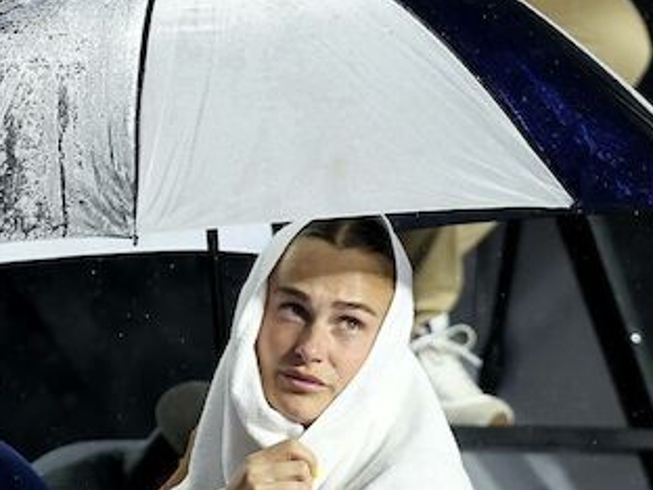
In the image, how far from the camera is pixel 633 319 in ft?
47.7

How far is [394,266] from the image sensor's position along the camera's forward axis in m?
7.77

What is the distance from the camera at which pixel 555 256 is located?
15275 millimetres

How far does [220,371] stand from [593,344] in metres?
6.90

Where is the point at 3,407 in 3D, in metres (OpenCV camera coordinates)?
(-0.74, 0.37, 14.37)

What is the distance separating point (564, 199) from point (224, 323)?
6.85ft

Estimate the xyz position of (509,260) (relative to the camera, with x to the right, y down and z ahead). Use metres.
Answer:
(0.45, 0.04, 15.31)

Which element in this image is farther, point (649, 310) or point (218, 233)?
point (649, 310)

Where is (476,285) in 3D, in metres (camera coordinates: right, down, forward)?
(0.37, 0.10, 15.52)

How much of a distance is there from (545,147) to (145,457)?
446 centimetres

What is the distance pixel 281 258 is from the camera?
7.79 metres

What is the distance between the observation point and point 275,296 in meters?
7.73

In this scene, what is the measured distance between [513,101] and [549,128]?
85mm

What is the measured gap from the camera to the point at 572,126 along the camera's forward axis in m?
8.16

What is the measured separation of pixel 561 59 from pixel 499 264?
23.4 feet

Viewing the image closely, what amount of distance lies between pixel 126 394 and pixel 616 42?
1.54m

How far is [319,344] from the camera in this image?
7578mm

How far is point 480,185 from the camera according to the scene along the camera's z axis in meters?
7.74

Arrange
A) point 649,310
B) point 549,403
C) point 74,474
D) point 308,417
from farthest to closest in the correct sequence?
point 649,310 > point 549,403 > point 74,474 > point 308,417

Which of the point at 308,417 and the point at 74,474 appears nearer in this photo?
the point at 308,417

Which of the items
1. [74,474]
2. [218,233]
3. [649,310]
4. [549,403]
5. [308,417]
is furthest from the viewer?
[649,310]

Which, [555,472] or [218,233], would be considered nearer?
[218,233]

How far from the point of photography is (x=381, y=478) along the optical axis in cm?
742
